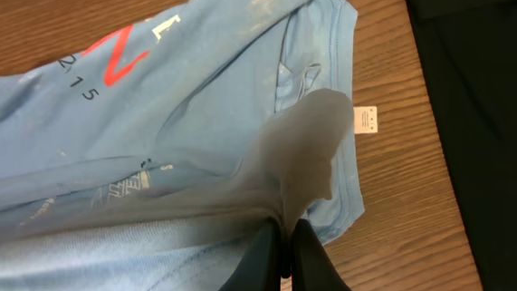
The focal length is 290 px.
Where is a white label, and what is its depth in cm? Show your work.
Location: (365, 111)
Edges: (365, 107), (365, 132)
Size in pixels = 132 − 107 = 25 px
True size ≈ 2.5 cm
Depth = focal length × true size / size in pixels = 290 × 2.5 / 25 = 29.0 cm
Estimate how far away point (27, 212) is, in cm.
28.8
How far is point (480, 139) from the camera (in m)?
0.28
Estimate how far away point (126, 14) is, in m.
0.29
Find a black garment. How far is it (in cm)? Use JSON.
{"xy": [493, 14], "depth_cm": 27.2}
